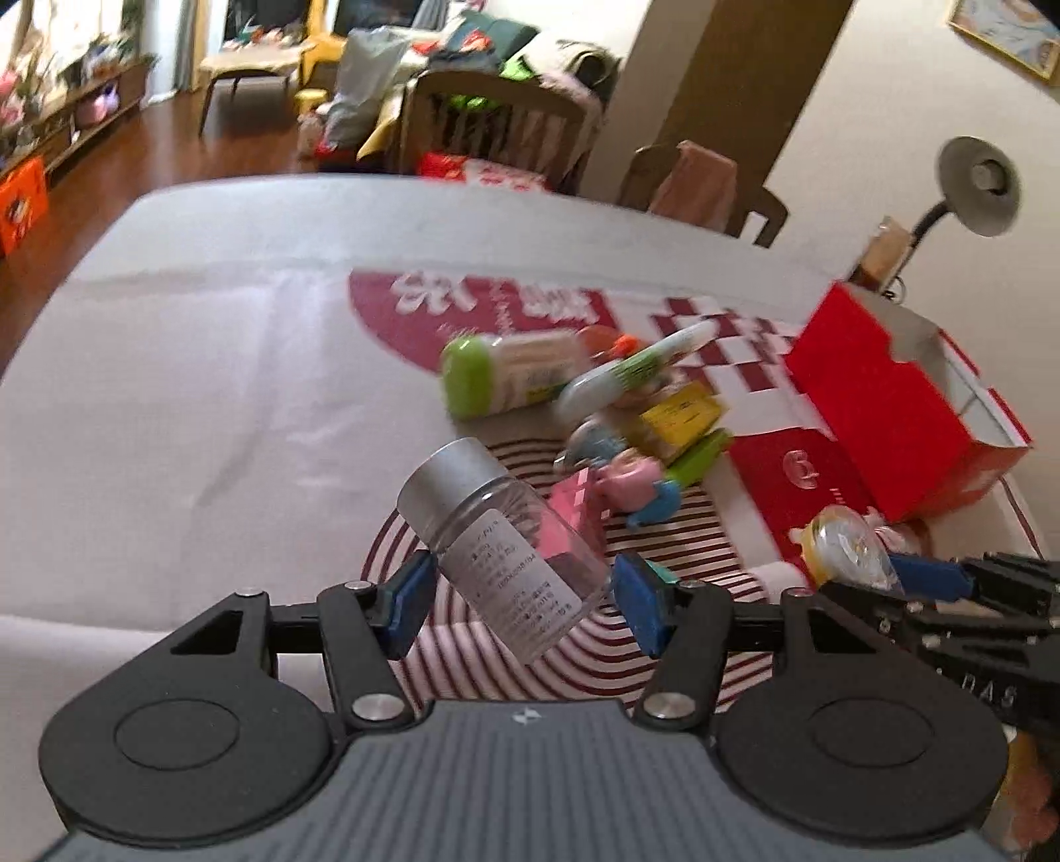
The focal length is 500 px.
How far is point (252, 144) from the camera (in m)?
2.048
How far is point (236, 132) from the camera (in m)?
2.141
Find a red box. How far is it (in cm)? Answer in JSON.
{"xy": [929, 438], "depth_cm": 29.1}
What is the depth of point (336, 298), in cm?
32.3
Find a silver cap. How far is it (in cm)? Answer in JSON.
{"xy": [462, 468], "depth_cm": 14.6}
